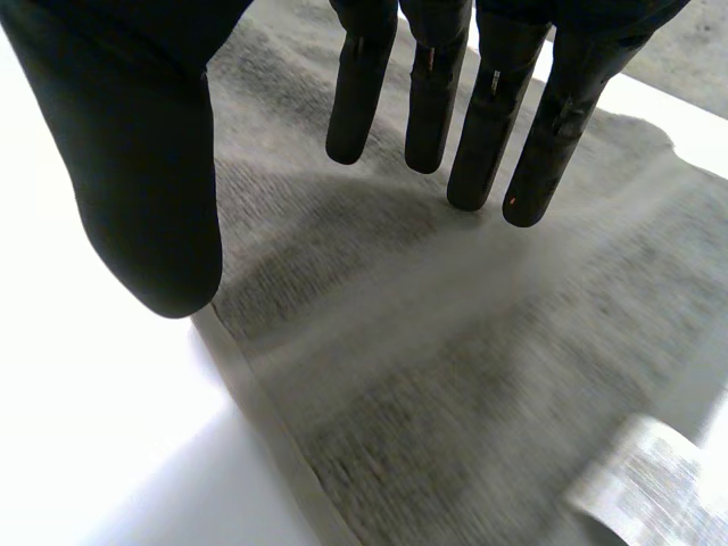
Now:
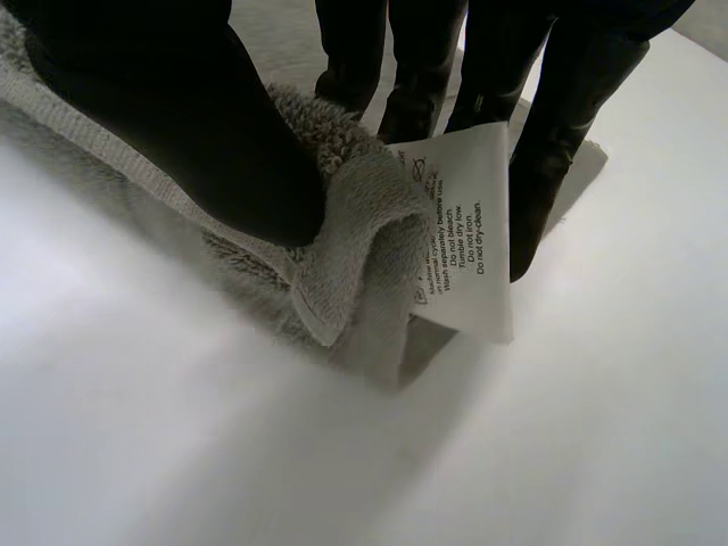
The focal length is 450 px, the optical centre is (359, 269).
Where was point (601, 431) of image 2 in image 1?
out of view
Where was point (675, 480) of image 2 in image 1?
out of view
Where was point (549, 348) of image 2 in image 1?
out of view
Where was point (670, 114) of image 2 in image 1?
out of view
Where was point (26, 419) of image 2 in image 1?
out of view
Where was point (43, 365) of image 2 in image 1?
out of view
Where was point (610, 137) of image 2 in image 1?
out of view
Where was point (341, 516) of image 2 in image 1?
out of view
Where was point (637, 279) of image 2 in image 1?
out of view
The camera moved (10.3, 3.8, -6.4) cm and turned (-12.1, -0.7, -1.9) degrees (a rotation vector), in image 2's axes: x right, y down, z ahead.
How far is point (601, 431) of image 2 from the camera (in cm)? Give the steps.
Match in image 1: out of view, so can't triangulate
Depth ~ 20.0 cm
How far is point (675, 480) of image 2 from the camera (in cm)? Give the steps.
Match in image 1: out of view, so can't triangulate
Depth ~ 20.0 cm
